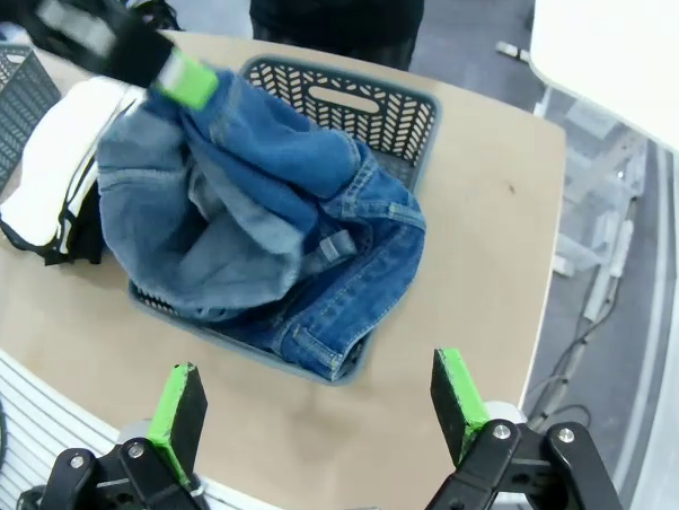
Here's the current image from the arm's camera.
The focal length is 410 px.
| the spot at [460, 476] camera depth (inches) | 3.1 |
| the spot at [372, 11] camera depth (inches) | 25.5 |
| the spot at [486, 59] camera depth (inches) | 67.0 |
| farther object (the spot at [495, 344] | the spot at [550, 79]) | spot at [550, 79] |
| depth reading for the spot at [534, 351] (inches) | 17.1 |
